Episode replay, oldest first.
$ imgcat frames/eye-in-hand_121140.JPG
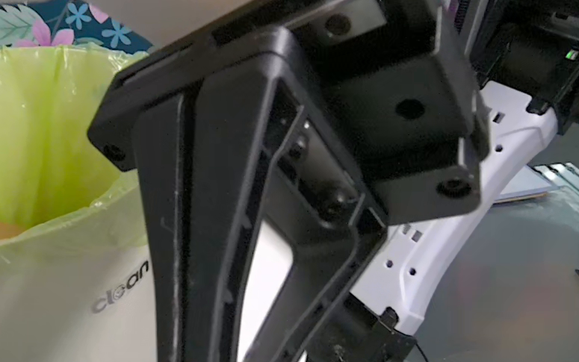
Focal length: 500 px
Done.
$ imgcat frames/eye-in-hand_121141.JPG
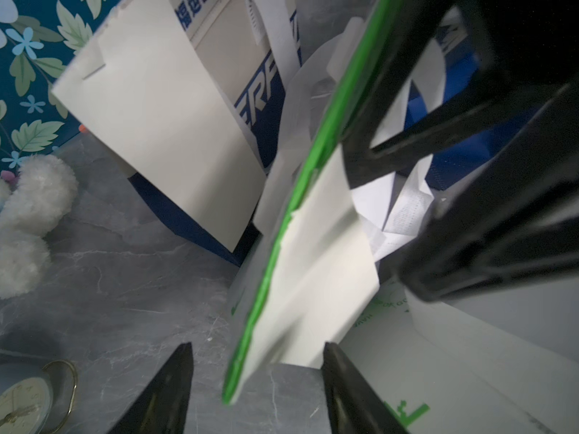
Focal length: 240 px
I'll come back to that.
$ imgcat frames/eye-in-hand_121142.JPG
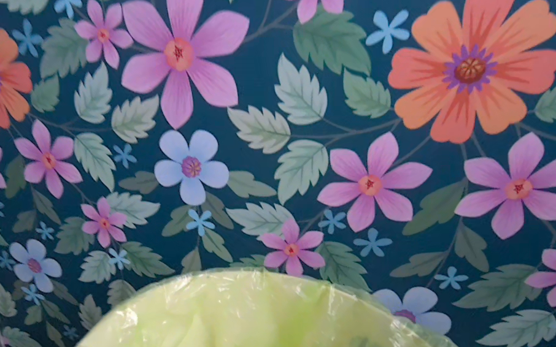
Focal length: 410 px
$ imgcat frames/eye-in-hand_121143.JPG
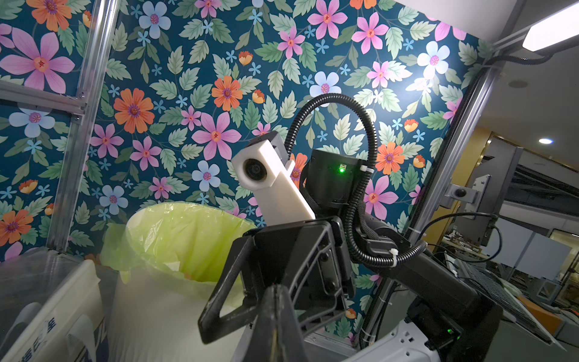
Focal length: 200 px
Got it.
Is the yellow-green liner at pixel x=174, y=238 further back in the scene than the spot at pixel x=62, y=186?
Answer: No.
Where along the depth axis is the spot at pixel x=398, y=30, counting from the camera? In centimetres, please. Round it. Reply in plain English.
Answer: Estimated at 56 centimetres.
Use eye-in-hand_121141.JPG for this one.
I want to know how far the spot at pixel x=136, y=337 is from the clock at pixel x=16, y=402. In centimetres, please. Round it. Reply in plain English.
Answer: I'd say 12 centimetres.
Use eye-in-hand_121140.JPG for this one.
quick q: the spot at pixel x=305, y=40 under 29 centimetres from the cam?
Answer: Yes.
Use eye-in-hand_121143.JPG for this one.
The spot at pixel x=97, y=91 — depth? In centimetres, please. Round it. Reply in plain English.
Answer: It's roughly 57 centimetres from the lens.
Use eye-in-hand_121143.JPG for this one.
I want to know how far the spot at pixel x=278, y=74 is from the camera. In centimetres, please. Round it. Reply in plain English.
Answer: I'd estimate 58 centimetres.
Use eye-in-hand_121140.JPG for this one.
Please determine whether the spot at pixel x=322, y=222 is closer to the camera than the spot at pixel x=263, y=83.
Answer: No.
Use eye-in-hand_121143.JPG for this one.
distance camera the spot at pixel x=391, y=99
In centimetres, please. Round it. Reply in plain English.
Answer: I'd say 59 centimetres.
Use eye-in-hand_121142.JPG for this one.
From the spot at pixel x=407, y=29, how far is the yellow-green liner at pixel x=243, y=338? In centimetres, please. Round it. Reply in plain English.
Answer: That's roughly 29 centimetres.
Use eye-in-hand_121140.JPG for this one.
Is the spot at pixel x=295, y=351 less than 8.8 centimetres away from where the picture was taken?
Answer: No.
